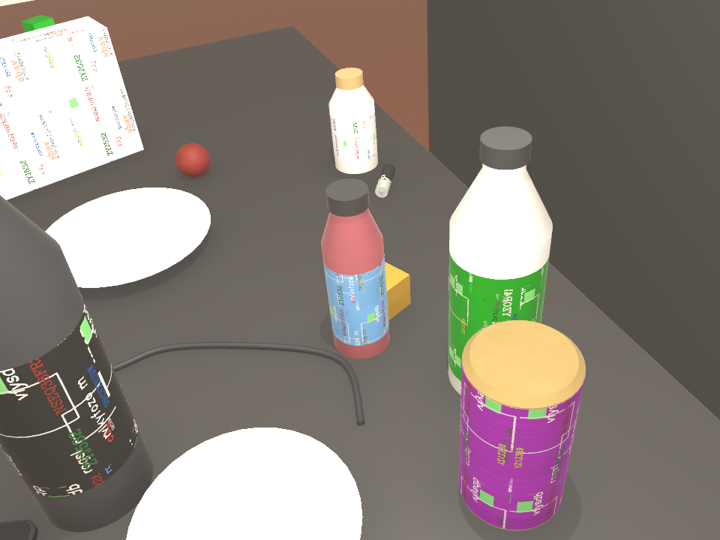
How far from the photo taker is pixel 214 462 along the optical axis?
17.75 inches

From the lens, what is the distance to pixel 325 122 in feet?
2.917

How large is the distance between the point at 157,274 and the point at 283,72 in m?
0.501

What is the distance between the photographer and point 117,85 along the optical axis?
0.807 metres

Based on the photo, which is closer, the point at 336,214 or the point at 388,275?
the point at 336,214

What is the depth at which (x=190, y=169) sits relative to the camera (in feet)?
2.545

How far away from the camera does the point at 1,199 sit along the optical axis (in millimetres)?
338

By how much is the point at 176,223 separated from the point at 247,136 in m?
0.211

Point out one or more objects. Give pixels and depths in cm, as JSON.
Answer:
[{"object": "bottle", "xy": [355, 271], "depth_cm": 48.8}]

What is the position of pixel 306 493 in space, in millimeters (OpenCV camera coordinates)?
(-35, 146, 440)

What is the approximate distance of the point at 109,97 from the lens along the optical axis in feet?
2.649

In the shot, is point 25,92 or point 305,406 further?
point 25,92

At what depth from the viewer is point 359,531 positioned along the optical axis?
1.284 ft

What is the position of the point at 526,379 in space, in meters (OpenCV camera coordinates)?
(0.087, 0.057, 0.353)

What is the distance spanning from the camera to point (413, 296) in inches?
23.59

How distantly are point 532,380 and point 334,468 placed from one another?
0.151 metres

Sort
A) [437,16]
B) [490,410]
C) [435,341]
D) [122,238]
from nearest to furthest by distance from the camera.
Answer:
[490,410] < [435,341] < [122,238] < [437,16]

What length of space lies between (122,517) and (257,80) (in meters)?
0.731
